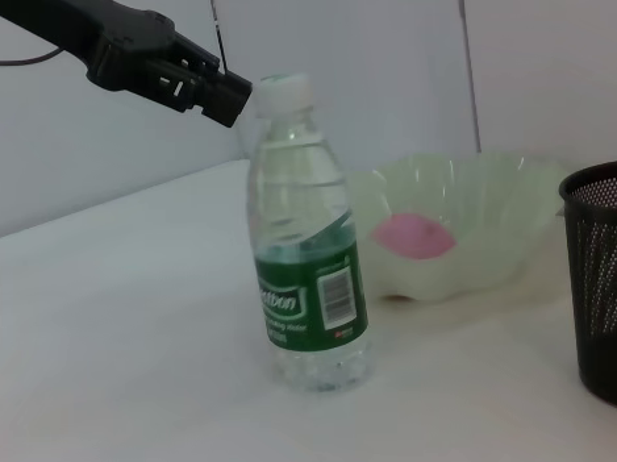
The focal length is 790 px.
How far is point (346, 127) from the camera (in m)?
0.860
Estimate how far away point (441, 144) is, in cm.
75.5
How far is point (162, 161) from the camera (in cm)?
100.9
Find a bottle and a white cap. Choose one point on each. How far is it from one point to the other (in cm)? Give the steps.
Bottle: at (303, 238), depth ≈ 42.6 cm
White cap: at (283, 95), depth ≈ 41.9 cm
Difference in the image plane ≈ 7.7 cm
Depth difference = 42.6 − 41.9 = 0.7 cm
Total distance = √(difference in the image plane² + depth difference²) = √(7.7² + 0.7²) = 7.7 cm
